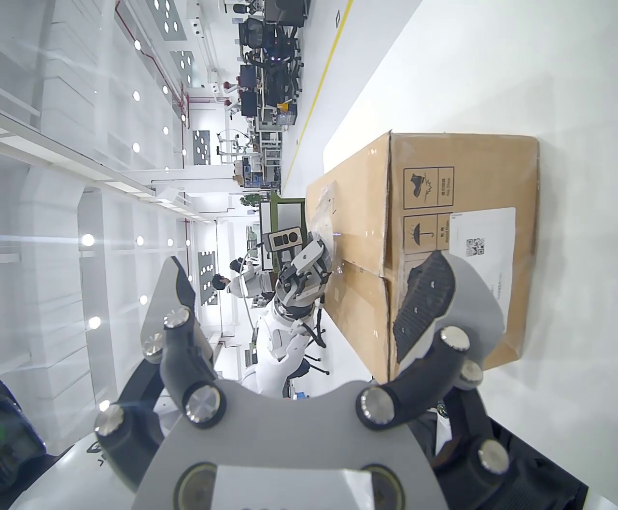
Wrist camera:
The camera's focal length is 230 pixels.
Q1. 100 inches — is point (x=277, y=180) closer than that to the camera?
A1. Nope

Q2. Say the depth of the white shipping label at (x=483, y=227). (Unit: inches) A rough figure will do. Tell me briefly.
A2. Maybe 8 inches.

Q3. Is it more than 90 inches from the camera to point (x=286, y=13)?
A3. Yep

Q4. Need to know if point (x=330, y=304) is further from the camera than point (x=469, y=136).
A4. Yep

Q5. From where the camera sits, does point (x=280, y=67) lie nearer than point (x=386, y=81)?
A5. Nope

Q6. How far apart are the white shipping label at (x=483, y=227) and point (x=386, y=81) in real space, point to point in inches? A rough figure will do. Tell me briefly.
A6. Around 16 inches.

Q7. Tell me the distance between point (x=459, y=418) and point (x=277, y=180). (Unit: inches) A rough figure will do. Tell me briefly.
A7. Approximately 245 inches.

